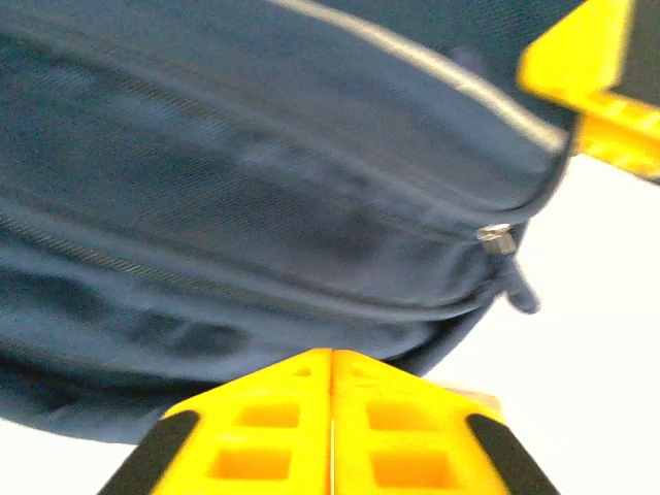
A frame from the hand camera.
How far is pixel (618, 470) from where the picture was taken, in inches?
~12.4 inches
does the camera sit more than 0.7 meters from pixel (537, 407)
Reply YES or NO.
NO
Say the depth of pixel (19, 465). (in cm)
~18.0 centimeters
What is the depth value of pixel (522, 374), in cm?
~30.0 centimeters
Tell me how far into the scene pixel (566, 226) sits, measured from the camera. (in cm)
~35.4 centimeters
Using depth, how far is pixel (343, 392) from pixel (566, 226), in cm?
~35.3 centimeters
